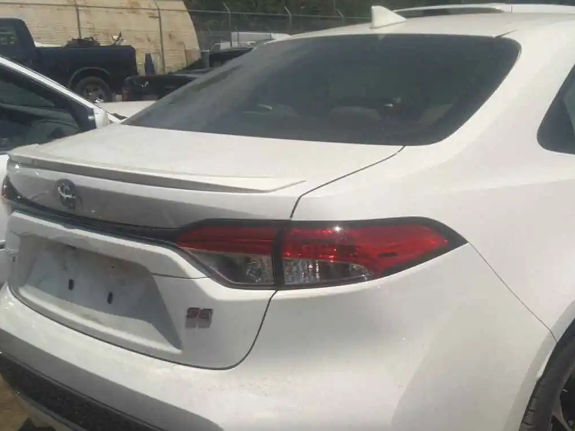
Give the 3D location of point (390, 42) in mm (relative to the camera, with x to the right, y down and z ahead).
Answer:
(359, -598, 2974)

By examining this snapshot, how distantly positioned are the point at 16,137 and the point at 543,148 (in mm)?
3075

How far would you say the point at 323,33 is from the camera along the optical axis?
334cm

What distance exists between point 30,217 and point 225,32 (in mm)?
28192

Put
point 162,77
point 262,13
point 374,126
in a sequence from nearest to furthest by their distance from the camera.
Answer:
point 374,126
point 162,77
point 262,13

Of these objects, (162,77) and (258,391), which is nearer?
(258,391)

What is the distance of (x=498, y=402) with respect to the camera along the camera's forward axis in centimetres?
216

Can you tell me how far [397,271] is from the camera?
2012 millimetres

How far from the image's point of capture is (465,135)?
2312 mm

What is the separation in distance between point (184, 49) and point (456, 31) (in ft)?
92.0

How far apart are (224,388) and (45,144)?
126 cm

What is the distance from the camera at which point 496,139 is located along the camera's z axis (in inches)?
92.7

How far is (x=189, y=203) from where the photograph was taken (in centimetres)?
210

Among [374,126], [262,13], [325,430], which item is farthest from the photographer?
[262,13]

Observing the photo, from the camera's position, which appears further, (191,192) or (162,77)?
(162,77)

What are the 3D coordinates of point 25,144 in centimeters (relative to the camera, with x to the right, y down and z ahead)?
(-136, -37, 468)

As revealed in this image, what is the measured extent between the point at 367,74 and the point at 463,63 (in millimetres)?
318

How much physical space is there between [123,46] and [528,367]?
17.6 meters

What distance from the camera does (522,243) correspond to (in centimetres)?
226

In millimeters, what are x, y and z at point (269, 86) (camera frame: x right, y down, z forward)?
(-58, -437, 2957)

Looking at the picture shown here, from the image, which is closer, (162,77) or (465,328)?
(465,328)

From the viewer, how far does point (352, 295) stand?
1981 mm

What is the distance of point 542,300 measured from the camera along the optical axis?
2.25 meters
